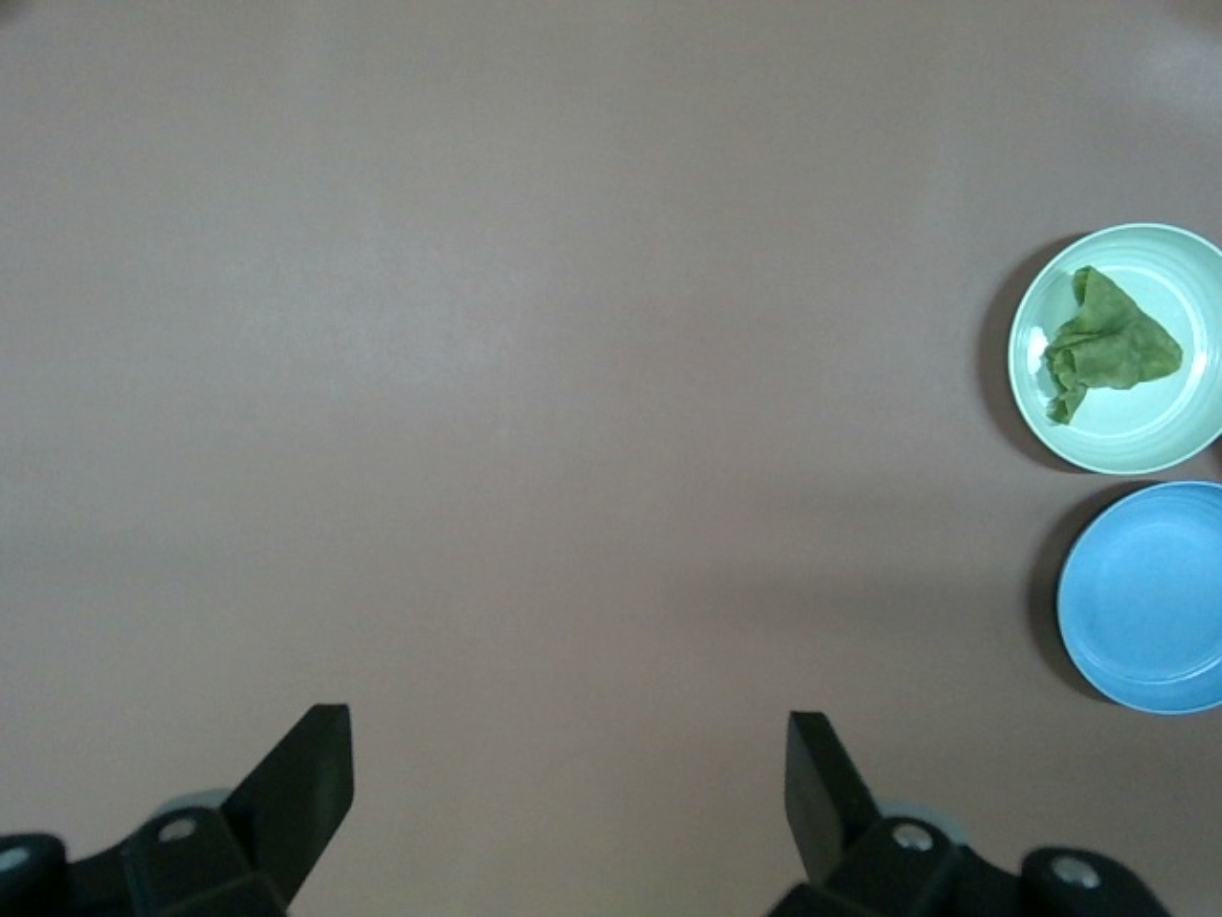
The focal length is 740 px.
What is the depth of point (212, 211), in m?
0.607
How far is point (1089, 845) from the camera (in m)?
0.651
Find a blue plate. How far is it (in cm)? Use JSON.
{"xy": [1138, 597], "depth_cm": 62.3}
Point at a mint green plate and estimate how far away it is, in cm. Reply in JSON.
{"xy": [1142, 428], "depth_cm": 60.9}
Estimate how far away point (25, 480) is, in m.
0.631
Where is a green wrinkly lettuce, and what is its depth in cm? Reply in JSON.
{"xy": [1110, 348], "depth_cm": 58.9}
